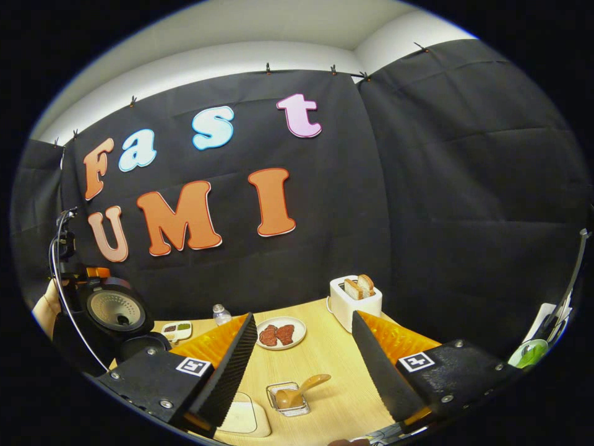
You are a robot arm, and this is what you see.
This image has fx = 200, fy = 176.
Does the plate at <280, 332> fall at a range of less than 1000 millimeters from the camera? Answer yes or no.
Yes.
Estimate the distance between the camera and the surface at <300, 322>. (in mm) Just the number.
674
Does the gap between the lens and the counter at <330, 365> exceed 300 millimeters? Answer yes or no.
Yes.
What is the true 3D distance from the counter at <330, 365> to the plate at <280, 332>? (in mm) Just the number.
254
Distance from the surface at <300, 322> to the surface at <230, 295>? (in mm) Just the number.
360
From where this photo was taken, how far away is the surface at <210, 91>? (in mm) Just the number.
679
